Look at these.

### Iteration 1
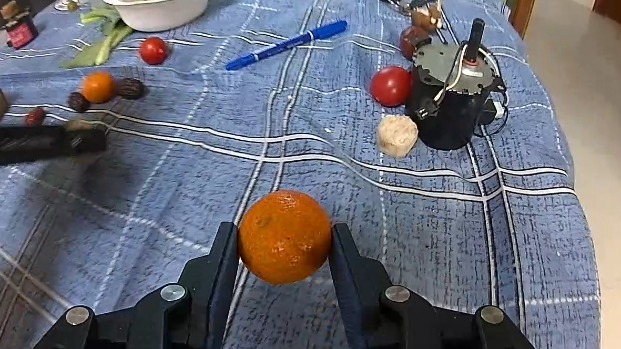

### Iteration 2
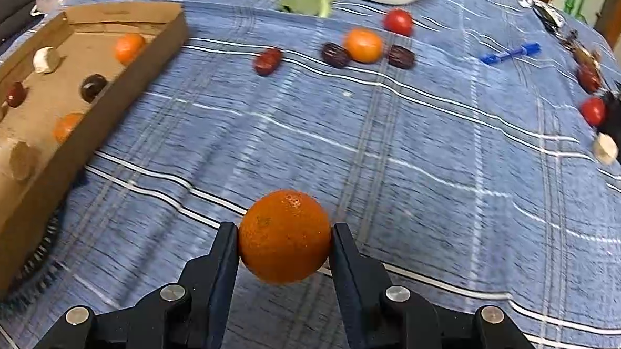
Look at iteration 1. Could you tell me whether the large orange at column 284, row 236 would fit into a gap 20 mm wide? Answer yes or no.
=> No.
